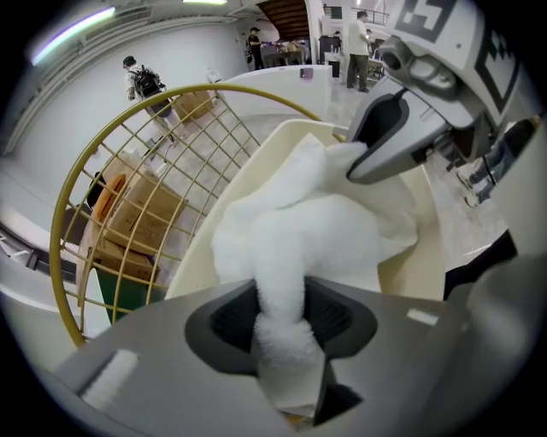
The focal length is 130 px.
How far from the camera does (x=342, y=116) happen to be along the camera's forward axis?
1.249 metres

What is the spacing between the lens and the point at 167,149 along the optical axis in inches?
66.33

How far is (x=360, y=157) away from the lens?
0.374 feet

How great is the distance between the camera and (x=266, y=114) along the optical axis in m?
1.511

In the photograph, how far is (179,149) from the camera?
156.5 centimetres

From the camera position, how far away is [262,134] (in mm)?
1260

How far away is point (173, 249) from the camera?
2.537 feet

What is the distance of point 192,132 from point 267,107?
140.0cm

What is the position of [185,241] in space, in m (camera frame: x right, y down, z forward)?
(-0.642, 0.177, 0.795)

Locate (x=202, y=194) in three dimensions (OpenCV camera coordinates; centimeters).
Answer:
(-61.7, -18.7, 98.9)

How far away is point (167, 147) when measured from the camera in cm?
178.8

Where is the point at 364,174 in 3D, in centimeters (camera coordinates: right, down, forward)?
(8.7, -4.1, 10.7)

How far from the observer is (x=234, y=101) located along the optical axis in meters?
1.432
